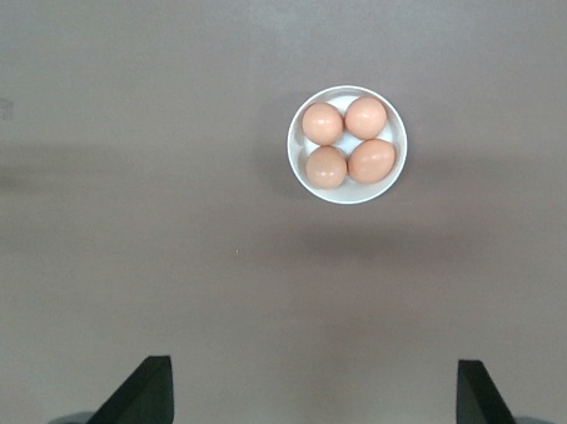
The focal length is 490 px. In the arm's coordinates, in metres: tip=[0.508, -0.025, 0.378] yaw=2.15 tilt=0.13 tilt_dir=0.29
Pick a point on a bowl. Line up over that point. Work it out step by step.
Bowl: at (352, 191)
Going straight down, the gripper lands at: (349, 171)
Gap right in the image ≈ 0.003 m
Gap up in the image ≈ -0.021 m
Image right, in the arm's axes = (cos(yaw), sin(yaw)) = (cos(2.15), sin(2.15)) = (-0.547, 0.837)
Image up, in the arm's axes = (-sin(yaw), cos(yaw)) = (-0.837, -0.547)
Move = gap right × image right + gap up × image up = 0.003 × (-0.547, 0.837) + (-0.021) × (-0.837, -0.547) = (0.016, 0.014) m
Target = tip + move = (0.508, -0.025) + (0.016, 0.014) = (0.524, -0.011) m
Length of the move = √(0.016² + 0.014²) = 0.021 m
Lined up already (within 0.02 m)? 0.021 ≥ 0.02, so no
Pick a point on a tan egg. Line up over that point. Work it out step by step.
Tan egg: at (366, 115)
Going straight down, the gripper lands at: (349, 171)
Gap right in the image ≈ 0.018 m
Gap up in the image ≈ 0.059 m
Image right, in the arm's axes = (cos(yaw), sin(yaw)) = (cos(2.15), sin(2.15)) = (-0.547, 0.837)
Image up, in the arm's axes = (-sin(yaw), cos(yaw)) = (-0.837, -0.547)
Move = gap right × image right + gap up × image up = 0.018 × (-0.547, 0.837) + 0.059 × (-0.837, -0.547) = (-0.059, -0.017) m
Target = tip + move = (0.508, -0.025) + (-0.059, -0.017) = (0.449, -0.042) m
Length of the move = √((-0.059)² + (-0.017)²) = 0.061 m
Lined up already (within 0.02 m)? 0.061 ≥ 0.02, so no
